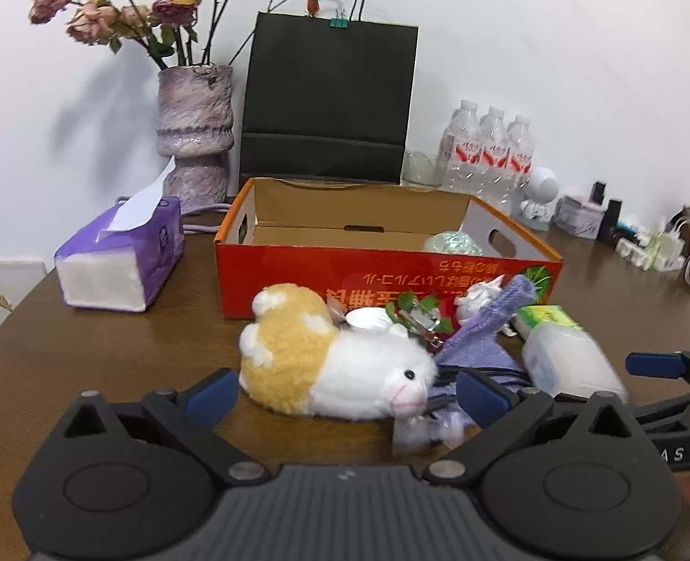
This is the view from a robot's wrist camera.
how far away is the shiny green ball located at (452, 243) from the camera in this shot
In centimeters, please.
Seen from the camera, the shiny green ball located at (452, 243) lies at a depth of 35.9 centimeters.
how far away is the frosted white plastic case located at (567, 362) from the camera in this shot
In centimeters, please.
Seen from the camera, the frosted white plastic case located at (567, 362) lies at a depth of 20.1 centimeters.
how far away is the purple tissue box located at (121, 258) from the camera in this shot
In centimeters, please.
Seen from the camera, the purple tissue box located at (121, 258) lies at a depth of 24.8 centimeters.
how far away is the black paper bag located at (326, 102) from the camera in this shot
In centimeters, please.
Seen from the camera, the black paper bag located at (326, 102) lies at a depth of 47.2 centimeters.
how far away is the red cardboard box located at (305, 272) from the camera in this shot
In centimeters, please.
Seen from the camera, the red cardboard box located at (305, 272) lies at a depth of 27.7 centimeters.
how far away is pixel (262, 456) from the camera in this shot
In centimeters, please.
Seen from the camera, pixel (262, 456) lies at a depth of 17.7 centimeters.
